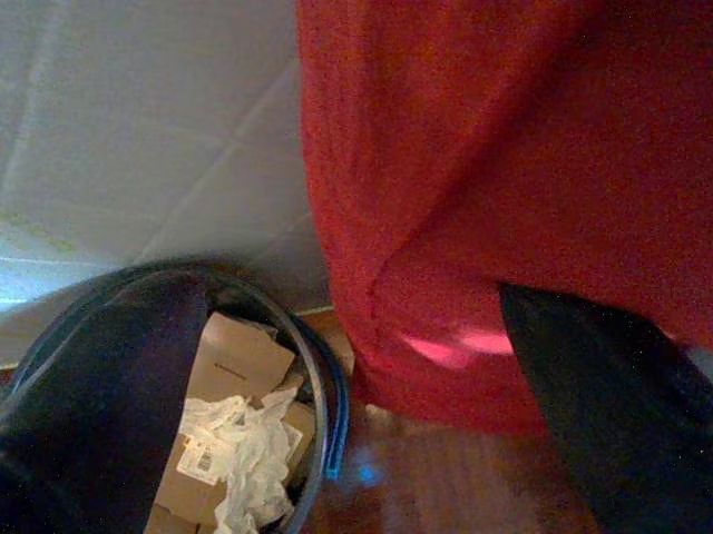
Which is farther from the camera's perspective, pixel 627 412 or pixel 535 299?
pixel 535 299

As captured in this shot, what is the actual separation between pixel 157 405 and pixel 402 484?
61.6 cm

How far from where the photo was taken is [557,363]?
0.079m

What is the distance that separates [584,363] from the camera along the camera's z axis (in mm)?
72

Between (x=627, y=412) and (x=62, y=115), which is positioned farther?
(x=62, y=115)

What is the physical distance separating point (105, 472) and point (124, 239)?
0.378 meters

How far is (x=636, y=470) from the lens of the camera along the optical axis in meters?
0.062

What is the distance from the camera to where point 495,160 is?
0.241ft

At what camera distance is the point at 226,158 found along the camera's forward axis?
305 mm

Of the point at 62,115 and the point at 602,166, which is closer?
the point at 602,166

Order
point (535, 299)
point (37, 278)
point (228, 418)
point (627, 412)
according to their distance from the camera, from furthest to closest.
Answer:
point (228, 418) → point (37, 278) → point (535, 299) → point (627, 412)

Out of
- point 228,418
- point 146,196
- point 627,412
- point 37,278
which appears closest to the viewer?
point 627,412

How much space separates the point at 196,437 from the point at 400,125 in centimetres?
52.3

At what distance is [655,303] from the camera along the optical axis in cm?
8.1

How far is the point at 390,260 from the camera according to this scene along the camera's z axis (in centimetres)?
11.5

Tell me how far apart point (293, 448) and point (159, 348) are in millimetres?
438

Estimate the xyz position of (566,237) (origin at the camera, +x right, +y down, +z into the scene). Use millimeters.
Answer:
(38, -4, 80)

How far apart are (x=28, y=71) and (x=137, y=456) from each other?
0.213 m

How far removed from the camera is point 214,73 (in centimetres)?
22.9

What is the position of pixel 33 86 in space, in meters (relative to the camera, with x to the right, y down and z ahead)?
(-0.152, -0.084, 0.214)

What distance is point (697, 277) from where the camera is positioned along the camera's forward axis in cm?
7.4

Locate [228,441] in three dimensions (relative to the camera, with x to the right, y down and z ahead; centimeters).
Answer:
(-14.0, 20.2, 50.3)

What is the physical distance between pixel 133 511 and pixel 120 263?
1.367 ft
